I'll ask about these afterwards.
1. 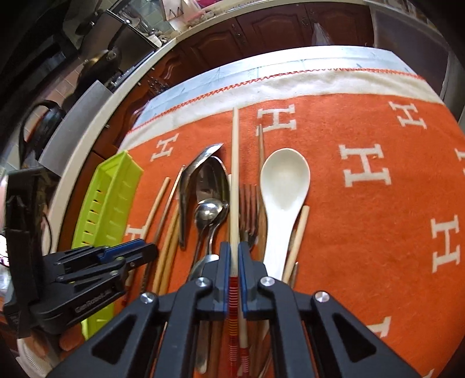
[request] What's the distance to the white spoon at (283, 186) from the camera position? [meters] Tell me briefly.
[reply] Around 0.137 m.
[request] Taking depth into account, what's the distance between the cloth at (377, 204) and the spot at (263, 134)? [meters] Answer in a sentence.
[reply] That's roughly 0.135 m.
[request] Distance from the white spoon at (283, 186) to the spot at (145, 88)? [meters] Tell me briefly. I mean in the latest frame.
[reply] ~0.703 m
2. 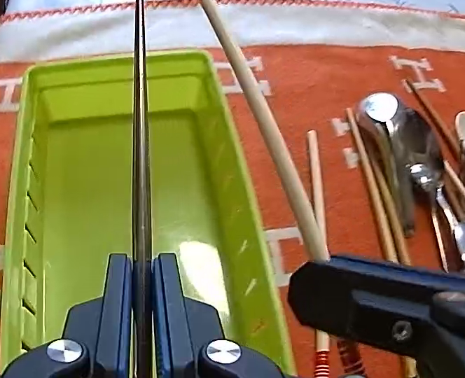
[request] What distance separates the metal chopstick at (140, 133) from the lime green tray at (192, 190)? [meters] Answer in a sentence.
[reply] It's about 0.114 m.
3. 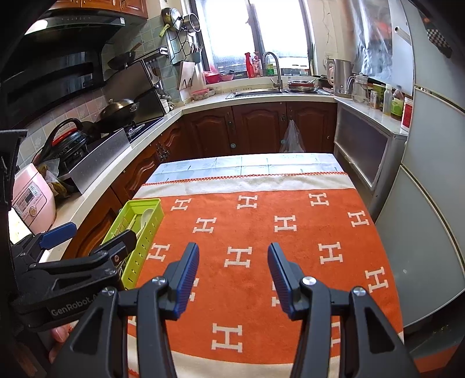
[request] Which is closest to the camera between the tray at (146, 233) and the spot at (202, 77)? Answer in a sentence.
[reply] I'd say the tray at (146, 233).
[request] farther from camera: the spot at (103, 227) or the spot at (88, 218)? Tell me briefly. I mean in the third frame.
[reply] The spot at (103, 227), by depth.
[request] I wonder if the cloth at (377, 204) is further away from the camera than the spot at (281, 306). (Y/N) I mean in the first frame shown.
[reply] Y
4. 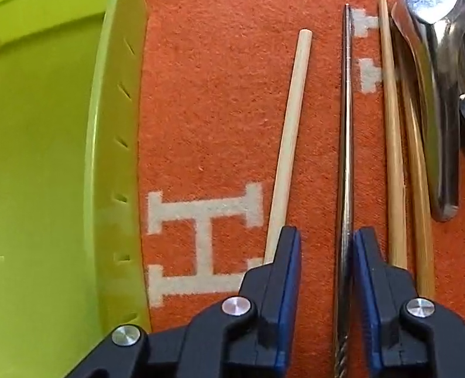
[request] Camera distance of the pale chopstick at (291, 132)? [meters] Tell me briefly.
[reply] 0.136 m or so.
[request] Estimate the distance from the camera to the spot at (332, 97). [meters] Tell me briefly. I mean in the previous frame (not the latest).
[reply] 0.920 m from the camera.
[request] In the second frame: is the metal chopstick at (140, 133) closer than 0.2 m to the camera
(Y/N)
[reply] Y
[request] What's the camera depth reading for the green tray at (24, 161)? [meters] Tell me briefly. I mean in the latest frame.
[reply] 0.155 m or so.
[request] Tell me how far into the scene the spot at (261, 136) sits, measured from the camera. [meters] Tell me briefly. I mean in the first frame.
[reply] Looks like 0.181 m.
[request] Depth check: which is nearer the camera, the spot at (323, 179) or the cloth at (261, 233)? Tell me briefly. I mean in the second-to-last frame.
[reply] Should be the cloth at (261, 233).
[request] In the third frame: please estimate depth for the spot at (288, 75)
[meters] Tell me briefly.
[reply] 1.323 m or so.
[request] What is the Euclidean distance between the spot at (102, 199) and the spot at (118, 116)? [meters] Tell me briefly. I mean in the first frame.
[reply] Close to 0.345 m.
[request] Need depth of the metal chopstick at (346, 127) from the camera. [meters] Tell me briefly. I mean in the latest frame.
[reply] Depth: 0.134 m.
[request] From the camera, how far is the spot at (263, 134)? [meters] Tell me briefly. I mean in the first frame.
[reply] Around 0.182 m.
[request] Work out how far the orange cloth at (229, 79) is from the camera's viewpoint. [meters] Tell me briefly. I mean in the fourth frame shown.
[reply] 0.147 m, roughly.
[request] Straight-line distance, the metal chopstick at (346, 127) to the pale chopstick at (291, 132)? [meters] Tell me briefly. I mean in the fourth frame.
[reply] ~0.022 m
